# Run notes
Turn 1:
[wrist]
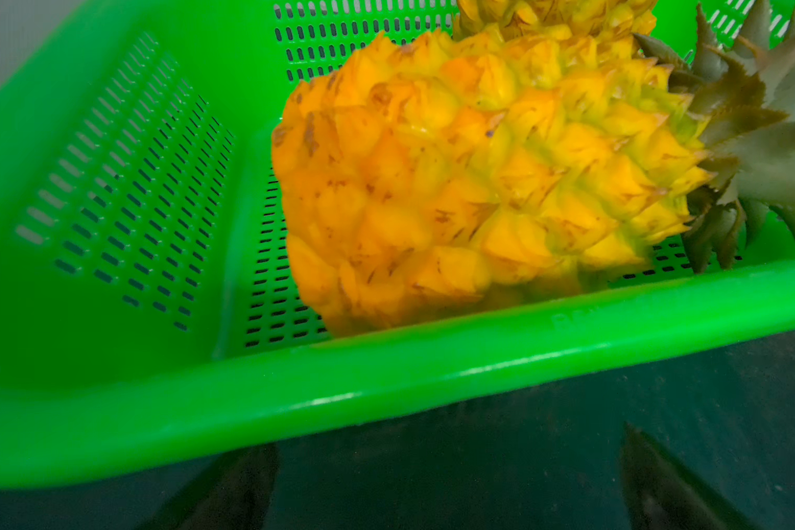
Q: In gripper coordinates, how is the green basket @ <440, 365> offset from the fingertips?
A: 0.1 centimetres to the left, 3.3 centimetres up, 0.6 centimetres back
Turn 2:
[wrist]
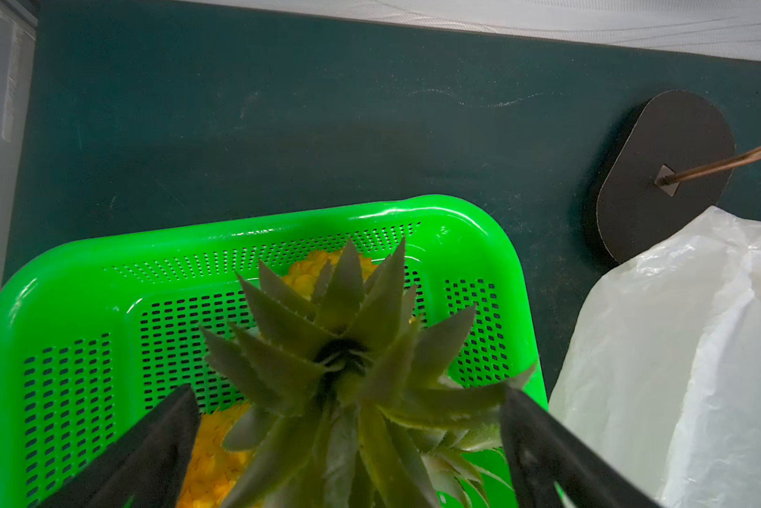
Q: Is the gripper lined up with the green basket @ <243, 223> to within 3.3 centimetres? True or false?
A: false
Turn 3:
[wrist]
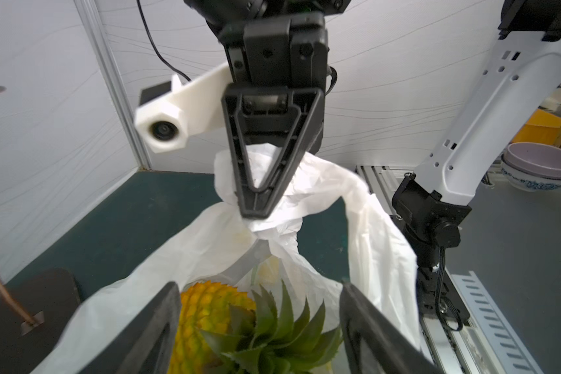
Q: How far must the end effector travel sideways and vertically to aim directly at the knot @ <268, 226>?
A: 0.5 centimetres to the right, 1.0 centimetres up
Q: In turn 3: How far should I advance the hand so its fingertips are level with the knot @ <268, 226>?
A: 3.1 centimetres
